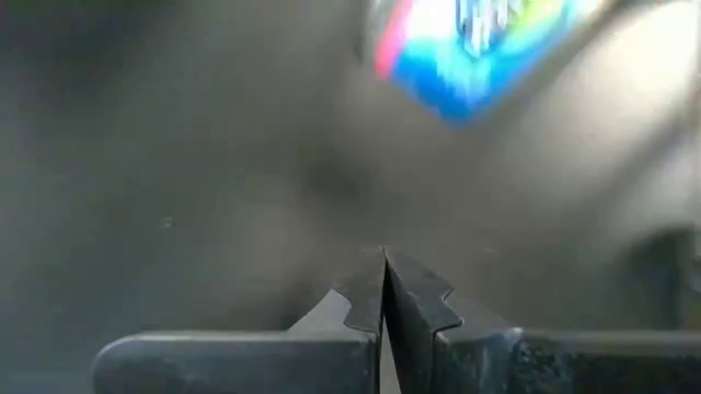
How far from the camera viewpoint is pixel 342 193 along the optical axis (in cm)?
18.8

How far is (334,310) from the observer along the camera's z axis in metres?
0.065

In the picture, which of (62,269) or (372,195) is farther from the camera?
(372,195)

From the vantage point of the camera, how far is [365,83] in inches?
8.35

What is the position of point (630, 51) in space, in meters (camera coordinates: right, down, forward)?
(0.239, -0.128, 0.302)

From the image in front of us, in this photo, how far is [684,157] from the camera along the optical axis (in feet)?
0.928

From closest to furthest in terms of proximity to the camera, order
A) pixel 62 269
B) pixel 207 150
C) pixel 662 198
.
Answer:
pixel 62 269, pixel 207 150, pixel 662 198

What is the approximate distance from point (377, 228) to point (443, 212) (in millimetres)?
42

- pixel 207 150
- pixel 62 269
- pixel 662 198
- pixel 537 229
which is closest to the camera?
pixel 62 269

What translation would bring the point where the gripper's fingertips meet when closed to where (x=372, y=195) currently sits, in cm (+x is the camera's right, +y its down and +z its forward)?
(0.1, -2.2, 8.4)

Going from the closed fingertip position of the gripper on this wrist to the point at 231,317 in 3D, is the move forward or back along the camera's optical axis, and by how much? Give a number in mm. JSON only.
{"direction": "forward", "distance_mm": 47}

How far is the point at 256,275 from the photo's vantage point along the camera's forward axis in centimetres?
16.5

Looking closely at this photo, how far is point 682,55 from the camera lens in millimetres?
325

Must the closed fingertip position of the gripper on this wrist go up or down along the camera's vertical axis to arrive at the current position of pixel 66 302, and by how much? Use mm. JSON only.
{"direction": "down", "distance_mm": 22}

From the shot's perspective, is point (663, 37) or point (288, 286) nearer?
point (288, 286)

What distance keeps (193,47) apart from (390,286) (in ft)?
0.561

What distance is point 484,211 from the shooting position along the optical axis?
0.212 metres

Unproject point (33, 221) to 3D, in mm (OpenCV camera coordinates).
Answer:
(-132, 9, 145)

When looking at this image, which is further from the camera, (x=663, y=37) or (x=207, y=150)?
(x=663, y=37)

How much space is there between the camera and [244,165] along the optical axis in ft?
0.582

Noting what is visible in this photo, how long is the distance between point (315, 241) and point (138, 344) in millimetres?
144

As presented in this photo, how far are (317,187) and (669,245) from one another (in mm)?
256

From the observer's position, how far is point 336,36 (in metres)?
0.216

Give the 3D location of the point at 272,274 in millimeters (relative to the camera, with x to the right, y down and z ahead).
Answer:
(-38, 35, 167)

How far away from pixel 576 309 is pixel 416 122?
0.148 meters

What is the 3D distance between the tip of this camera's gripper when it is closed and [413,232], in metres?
0.088

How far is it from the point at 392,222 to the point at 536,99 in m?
0.150
